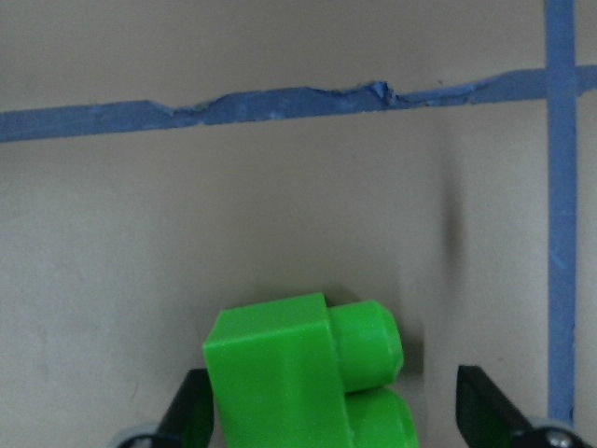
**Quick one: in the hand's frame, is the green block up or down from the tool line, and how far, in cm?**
2.2 cm up

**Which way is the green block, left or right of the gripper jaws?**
Left

